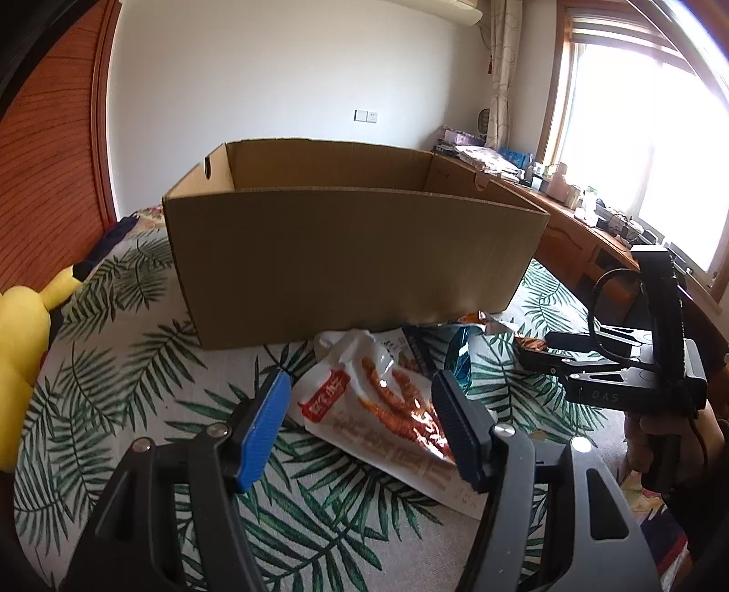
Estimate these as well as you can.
(1) Distance, the open cardboard box located at (346, 255) to the spot at (331, 176)?
[A] 70 mm
[B] 127 mm
[C] 229 mm
[D] 416 mm
Solution: C
(2) Checking: how far is the open cardboard box located at (346, 255) from my camera right now?
[A] 85 mm
[B] 172 mm
Solution: B
(3) Judging from the image, how far is the spot at (399, 97) from the spot at (473, 524)?
[A] 2239 mm
[B] 269 mm
[C] 1104 mm
[D] 545 mm
Solution: A
(4) Estimate depth: the spot at (485, 294).
[A] 33 mm
[B] 126 mm
[C] 64 mm
[D] 248 mm
Solution: D
(5) Determine whether the spot at (498, 431) is located at a distance greater than 200 mm from the camera.
[A] No
[B] Yes
Solution: A
